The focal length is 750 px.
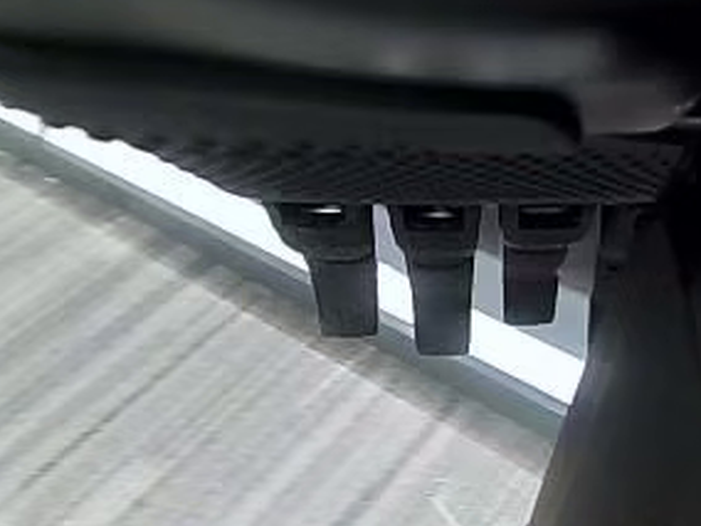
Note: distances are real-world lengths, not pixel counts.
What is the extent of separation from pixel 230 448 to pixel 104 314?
0.237 metres

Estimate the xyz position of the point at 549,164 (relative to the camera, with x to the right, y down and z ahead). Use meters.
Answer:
(0.020, -0.010, 0.073)

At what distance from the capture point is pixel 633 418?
0.204 ft

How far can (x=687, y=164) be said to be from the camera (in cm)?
6.6

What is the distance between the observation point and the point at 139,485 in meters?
0.669

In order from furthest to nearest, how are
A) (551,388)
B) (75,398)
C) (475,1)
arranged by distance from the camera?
1. (75,398)
2. (551,388)
3. (475,1)

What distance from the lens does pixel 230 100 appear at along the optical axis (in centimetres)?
6.5

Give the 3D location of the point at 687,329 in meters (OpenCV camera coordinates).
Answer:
(0.028, 0.005, 0.058)

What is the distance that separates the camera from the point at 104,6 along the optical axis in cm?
5.6

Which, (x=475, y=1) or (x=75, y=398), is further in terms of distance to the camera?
(x=75, y=398)

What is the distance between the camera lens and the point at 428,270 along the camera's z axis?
5.75 inches

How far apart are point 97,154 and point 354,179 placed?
0.782 meters

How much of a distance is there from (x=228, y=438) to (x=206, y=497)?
58 mm

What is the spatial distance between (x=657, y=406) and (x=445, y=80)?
32mm

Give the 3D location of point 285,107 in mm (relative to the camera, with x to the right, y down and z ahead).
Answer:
(-5, -13, 66)

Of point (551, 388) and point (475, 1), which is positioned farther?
point (551, 388)

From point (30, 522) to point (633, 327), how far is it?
2.290 feet

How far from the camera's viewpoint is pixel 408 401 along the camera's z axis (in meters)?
0.674

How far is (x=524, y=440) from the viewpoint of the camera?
2.028 ft

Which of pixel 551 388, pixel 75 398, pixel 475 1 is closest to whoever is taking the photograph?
pixel 475 1

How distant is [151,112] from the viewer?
0.224 ft

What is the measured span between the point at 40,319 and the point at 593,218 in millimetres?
819

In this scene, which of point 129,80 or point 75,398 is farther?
point 75,398
